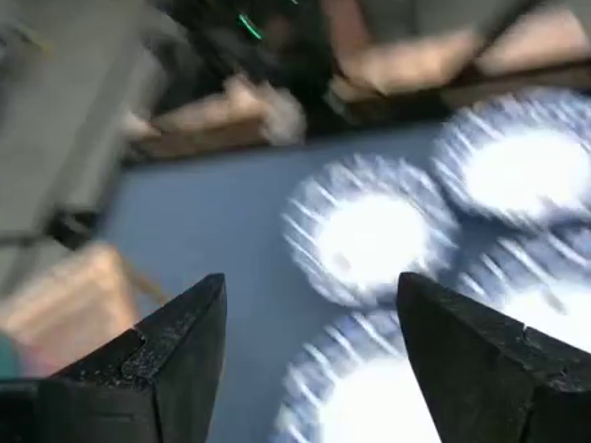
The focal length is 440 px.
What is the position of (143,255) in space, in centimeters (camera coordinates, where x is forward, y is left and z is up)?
(63.4, 22.7, -5.1)

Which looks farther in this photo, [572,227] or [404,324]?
[572,227]

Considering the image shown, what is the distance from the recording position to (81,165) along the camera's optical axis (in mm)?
2244

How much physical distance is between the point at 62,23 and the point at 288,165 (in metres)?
4.04

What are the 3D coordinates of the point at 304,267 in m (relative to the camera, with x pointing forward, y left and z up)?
(0.533, -0.010, -0.056)

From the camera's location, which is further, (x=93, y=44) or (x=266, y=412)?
(x=93, y=44)

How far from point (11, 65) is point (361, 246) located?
4.03 m

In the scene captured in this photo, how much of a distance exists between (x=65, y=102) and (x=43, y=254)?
1341mm

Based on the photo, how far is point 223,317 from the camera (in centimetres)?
9.8

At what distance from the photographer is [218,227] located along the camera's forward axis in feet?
2.05

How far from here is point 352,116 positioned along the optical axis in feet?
2.11

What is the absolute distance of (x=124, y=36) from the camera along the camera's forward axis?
10.318 feet

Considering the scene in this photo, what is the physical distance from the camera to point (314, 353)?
472 millimetres

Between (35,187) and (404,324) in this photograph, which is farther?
(35,187)

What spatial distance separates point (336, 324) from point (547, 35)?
478 millimetres

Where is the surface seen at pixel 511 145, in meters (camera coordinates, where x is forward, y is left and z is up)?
(0.518, -0.251, 0.089)

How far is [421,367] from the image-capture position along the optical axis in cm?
9.5

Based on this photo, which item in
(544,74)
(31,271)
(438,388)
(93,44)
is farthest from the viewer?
(93,44)

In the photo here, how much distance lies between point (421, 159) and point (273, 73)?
24.6 centimetres

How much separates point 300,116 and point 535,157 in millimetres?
321

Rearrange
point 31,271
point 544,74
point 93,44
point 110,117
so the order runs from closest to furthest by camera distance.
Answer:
point 544,74 → point 31,271 → point 110,117 → point 93,44

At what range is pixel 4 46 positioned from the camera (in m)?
3.38

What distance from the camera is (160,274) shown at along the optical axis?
603 millimetres
